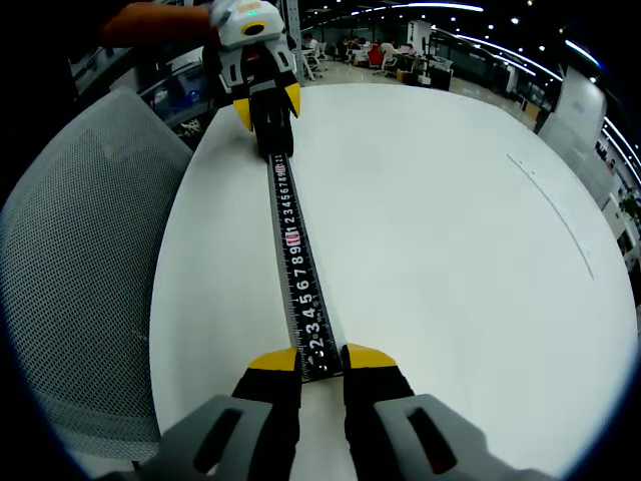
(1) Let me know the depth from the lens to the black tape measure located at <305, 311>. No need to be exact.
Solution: Approximately 5 in
